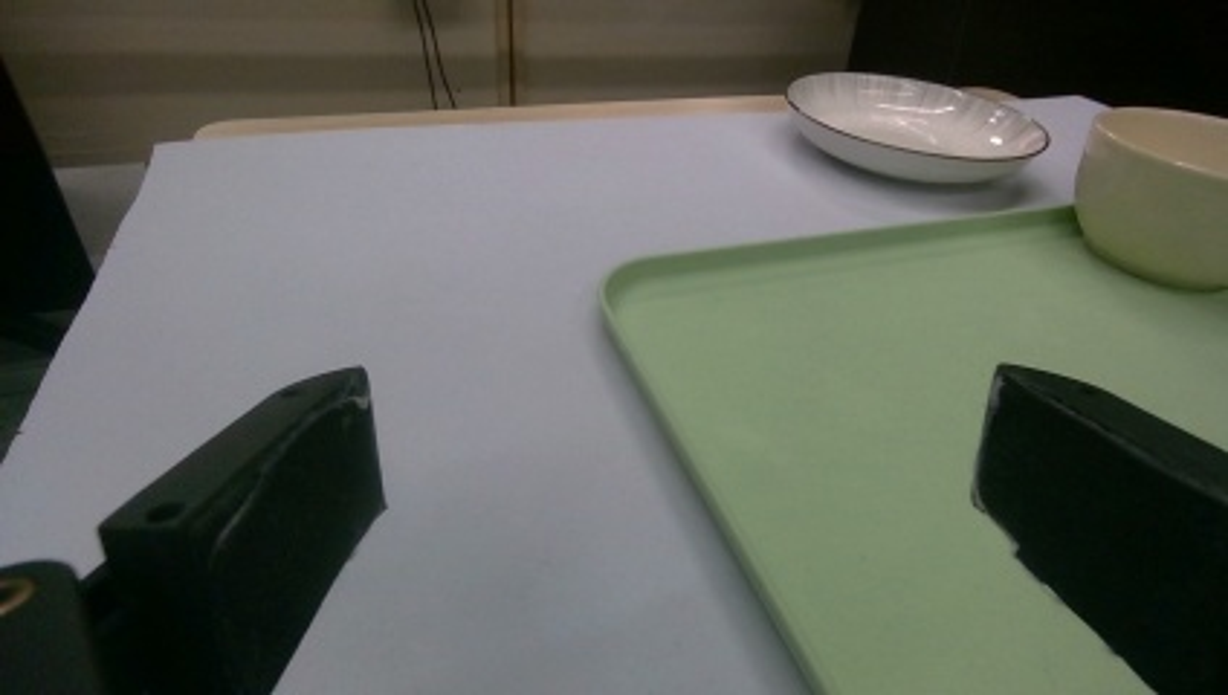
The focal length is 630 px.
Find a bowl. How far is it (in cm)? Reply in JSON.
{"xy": [910, 128], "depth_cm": 49.1}
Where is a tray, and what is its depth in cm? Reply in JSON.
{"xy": [815, 348], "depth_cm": 26.6}
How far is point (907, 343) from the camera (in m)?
0.275
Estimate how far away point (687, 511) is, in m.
0.202
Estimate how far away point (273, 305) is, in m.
0.271
